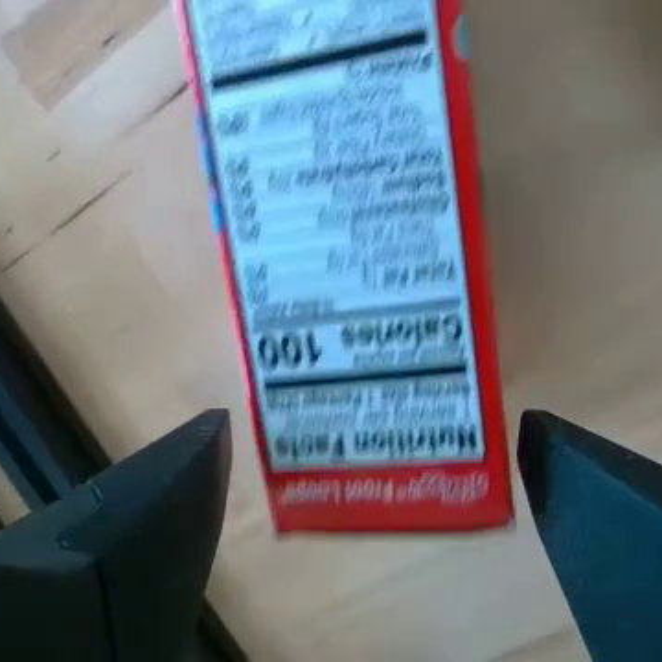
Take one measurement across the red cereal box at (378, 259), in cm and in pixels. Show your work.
Physical size ≈ 4.5 cm
Edge pixels: (227, 277), (484, 248)
Size in pixels = √((484 - 227)² + (277 - 248)²) = 259 px
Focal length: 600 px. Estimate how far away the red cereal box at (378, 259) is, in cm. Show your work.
Distance from the camera = focal length × physical size / size in pixels = 600 × 4.5 / 259 = 10.4 cm
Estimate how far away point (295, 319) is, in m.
0.104
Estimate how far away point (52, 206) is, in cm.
18.0
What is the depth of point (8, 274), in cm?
18.9
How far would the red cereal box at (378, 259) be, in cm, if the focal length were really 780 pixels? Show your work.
Distance from the camera = focal length × physical size / size in pixels = 780 × 4.5 / 259 = 13.6 cm
